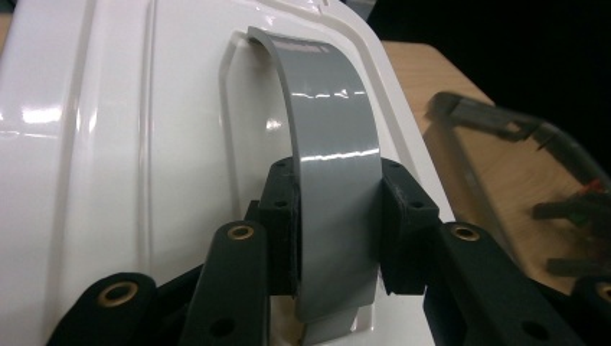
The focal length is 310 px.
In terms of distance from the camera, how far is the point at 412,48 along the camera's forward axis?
648 millimetres

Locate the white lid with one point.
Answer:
(108,144)

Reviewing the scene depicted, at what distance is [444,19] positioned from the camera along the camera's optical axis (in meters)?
0.916

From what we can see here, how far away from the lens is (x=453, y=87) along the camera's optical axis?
58.8cm

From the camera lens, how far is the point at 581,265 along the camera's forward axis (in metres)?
0.336

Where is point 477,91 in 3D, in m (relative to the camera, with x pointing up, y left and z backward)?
(0.161, -0.345, -0.616)

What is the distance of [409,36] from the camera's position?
1018mm

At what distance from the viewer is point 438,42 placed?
940 mm

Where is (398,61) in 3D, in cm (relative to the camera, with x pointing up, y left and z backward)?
(20.9, -17.7, -58.4)

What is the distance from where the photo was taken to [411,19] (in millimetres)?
1002

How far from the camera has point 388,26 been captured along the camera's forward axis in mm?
1081

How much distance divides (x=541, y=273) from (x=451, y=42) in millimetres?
772
